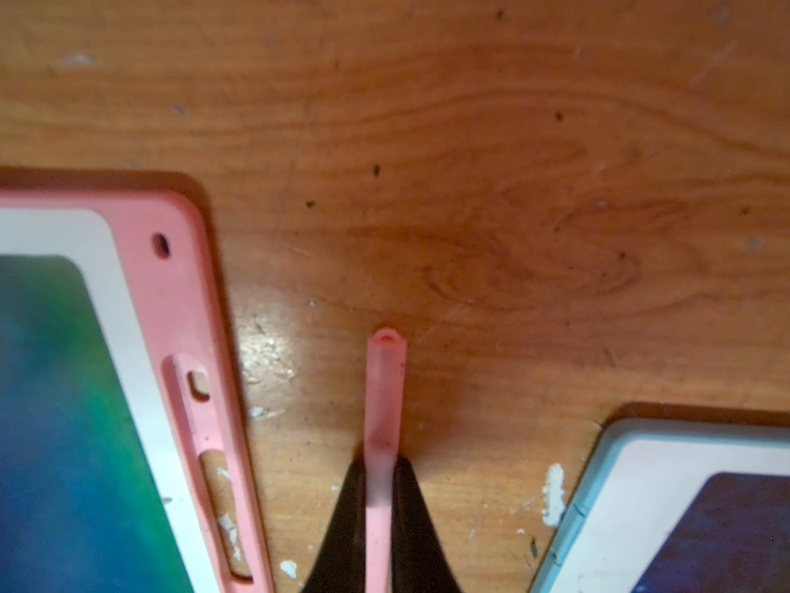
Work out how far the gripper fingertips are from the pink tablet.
About 8.2 cm.
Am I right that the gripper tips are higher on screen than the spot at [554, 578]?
Yes.
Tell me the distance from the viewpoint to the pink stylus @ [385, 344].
About 7.8 cm.
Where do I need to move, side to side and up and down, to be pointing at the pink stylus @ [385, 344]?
Right by 0.0 cm, then up by 4.3 cm.
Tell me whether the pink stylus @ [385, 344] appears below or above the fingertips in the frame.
Above.
